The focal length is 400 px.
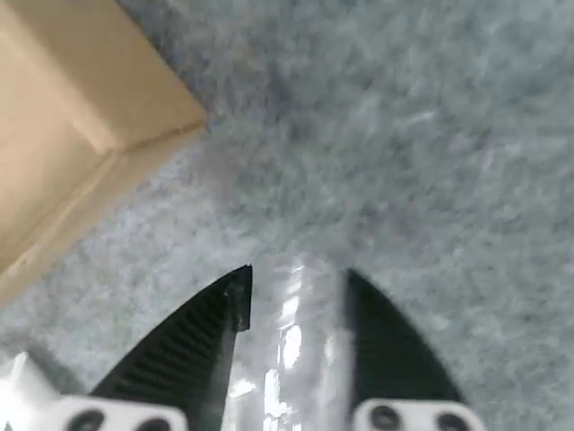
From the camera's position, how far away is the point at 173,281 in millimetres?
148

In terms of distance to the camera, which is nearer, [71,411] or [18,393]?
[71,411]

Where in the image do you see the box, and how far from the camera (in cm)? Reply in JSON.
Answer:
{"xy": [117, 117], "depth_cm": 8.1}

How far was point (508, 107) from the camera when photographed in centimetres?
11.3

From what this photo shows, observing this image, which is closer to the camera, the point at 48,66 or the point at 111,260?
the point at 48,66

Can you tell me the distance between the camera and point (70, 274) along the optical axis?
0.15 m

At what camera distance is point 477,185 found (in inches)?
4.79

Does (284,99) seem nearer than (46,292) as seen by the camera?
Yes

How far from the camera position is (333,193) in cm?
12.8

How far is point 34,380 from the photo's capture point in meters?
0.17

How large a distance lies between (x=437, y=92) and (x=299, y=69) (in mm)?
40

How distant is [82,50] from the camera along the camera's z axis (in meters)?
0.08

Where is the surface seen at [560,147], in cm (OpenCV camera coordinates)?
(7.6, -1.9, 11.5)

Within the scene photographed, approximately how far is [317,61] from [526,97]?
0.06 metres

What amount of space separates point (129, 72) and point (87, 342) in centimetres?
11.6

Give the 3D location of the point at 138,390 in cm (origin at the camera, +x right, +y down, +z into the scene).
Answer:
(-3.1, 3.4, 8.1)

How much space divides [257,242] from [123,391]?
0.07 m

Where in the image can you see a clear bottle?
(291, 350)

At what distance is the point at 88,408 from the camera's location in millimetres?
74
